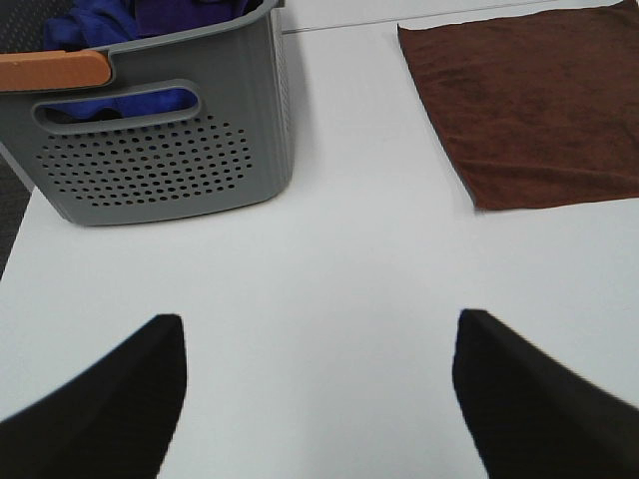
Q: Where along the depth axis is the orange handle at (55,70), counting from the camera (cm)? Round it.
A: Seen from the camera, the orange handle at (55,70) lies at a depth of 32 centimeters.
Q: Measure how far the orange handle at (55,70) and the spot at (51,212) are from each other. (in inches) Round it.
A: A string stretched from the orange handle at (55,70) to the spot at (51,212) would measure 8 inches.
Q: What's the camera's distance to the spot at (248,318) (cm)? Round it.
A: The camera sees the spot at (248,318) at a depth of 40 centimeters.
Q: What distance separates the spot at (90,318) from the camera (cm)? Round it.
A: In camera coordinates, the spot at (90,318) has a depth of 41 centimeters.
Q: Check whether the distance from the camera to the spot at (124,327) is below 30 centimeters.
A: no
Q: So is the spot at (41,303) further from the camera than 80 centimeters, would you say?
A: no
